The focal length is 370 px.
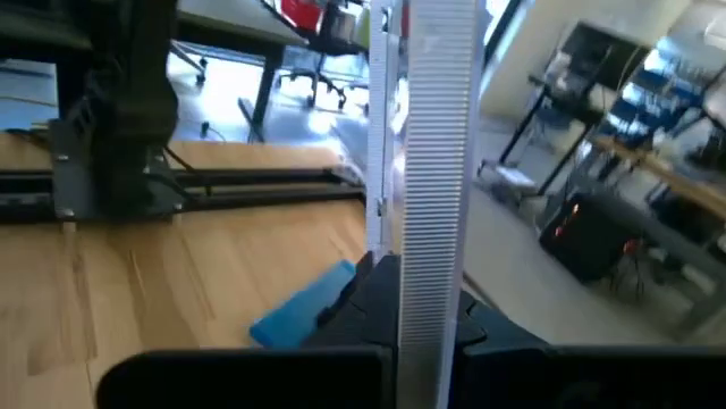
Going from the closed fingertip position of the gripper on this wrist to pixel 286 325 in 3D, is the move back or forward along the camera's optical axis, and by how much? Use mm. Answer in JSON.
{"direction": "forward", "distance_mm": 283}

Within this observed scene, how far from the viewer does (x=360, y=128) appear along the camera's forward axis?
11.140 ft

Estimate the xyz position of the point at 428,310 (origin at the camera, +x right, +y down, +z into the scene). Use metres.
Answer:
(0.010, 0.018, 0.064)

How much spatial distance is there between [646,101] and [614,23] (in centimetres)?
102.1

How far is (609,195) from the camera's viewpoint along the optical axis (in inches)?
96.91

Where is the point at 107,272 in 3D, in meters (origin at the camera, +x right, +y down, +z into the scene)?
(-0.268, 0.068, 0.372)

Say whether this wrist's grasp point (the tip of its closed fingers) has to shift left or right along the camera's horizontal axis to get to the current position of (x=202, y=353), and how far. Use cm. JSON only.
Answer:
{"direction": "left", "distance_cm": 2.6}

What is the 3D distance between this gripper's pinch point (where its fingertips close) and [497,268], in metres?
2.40

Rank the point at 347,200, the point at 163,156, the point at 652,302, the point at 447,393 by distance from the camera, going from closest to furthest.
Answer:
1. the point at 447,393
2. the point at 163,156
3. the point at 347,200
4. the point at 652,302

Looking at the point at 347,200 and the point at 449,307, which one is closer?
the point at 449,307

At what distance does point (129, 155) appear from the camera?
0.41 meters

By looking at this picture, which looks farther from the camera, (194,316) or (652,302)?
(652,302)

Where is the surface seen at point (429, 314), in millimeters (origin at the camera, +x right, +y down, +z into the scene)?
(11, 19, 64)

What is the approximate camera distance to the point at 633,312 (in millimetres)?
2521

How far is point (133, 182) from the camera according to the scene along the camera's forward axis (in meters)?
0.42

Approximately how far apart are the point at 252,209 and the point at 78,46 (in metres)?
0.47

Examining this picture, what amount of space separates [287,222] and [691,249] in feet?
9.19

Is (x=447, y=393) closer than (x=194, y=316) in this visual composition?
Yes

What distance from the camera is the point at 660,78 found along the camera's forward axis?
2.95 metres

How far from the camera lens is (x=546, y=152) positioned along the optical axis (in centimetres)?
382.5

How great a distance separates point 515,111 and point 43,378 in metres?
4.93

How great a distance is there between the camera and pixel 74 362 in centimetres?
29.8

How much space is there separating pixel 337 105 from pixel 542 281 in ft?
7.80

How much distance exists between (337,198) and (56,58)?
1.833 ft

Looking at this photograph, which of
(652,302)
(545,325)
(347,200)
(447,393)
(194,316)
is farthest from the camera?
(652,302)

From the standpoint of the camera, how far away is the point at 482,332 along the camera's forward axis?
0.202 feet

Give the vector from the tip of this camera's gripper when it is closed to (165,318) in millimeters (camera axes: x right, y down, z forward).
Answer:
(-210, 92, 247)
